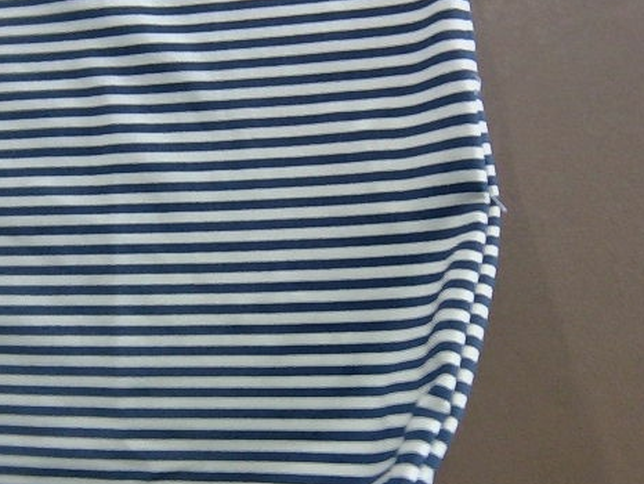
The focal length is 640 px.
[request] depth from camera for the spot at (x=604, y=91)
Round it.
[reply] 19 cm
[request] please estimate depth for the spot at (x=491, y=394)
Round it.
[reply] 19 cm
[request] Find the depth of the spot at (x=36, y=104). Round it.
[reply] 21 cm
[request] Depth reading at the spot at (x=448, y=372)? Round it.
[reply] 18 cm
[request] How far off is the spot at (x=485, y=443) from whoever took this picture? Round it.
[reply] 19 cm
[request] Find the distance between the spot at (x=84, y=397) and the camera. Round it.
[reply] 20 cm
